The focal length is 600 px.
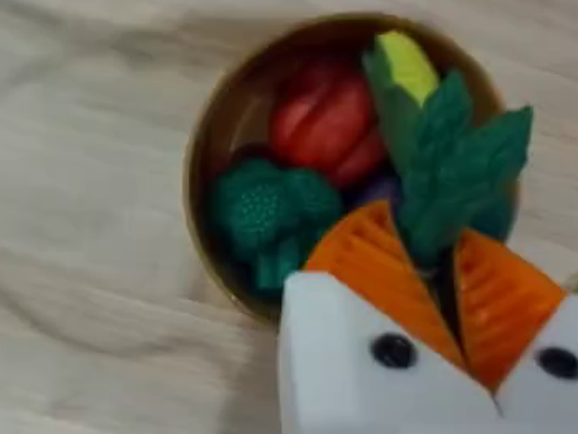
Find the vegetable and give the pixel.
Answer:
(454, 164)

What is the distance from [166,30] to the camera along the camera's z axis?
32.5 cm

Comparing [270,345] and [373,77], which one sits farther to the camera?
[270,345]

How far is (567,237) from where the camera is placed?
36.2 centimetres

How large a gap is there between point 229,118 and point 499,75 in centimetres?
16.1

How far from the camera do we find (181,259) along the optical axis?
0.342 meters

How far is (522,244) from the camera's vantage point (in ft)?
1.180

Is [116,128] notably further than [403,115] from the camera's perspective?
Yes

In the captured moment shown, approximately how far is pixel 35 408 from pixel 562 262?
320 millimetres

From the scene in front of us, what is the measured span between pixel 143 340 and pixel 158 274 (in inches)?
1.58

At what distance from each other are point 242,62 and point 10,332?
0.708ft

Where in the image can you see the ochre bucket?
(206,169)

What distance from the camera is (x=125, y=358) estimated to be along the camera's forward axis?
0.347 m

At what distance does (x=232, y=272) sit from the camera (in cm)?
27.1

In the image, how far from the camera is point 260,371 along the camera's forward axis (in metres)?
0.356

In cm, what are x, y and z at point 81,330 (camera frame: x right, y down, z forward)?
(-11.9, 6.5, 34.2)

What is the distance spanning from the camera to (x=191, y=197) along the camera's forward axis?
24.4 centimetres

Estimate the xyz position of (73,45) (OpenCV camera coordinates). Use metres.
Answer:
(-0.117, -0.093, 0.322)

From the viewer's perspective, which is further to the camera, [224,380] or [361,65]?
[224,380]
